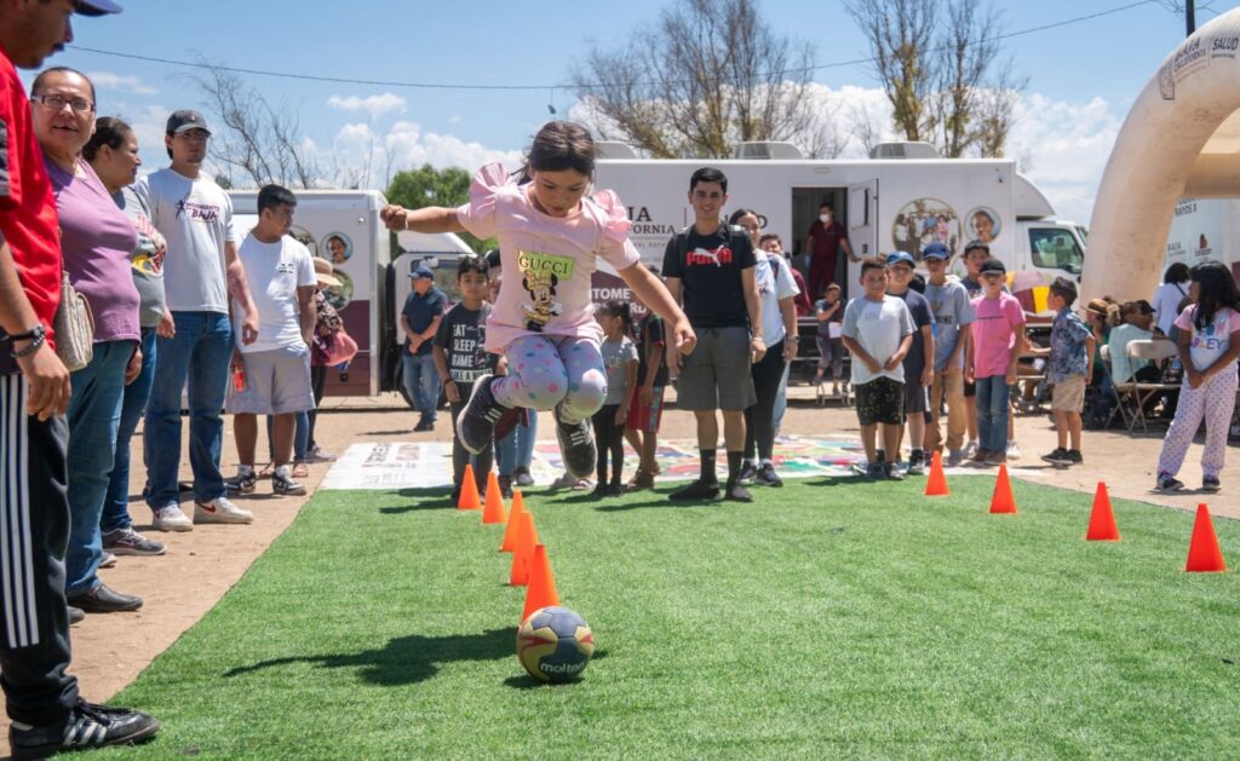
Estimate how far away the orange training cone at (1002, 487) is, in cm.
787.1
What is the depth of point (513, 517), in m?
6.527
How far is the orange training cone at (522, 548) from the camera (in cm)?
555.5
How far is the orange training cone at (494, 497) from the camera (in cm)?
760.2
